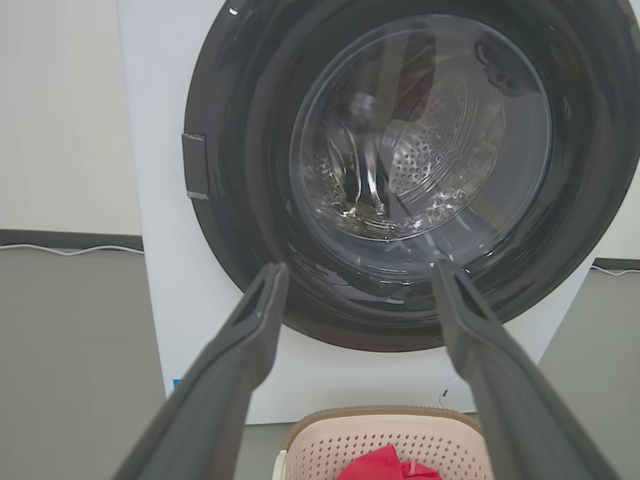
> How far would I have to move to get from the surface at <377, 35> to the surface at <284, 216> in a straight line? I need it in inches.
7.7 inches
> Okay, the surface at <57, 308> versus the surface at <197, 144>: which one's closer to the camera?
the surface at <197, 144>
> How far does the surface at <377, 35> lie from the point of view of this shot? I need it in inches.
12.2 inches
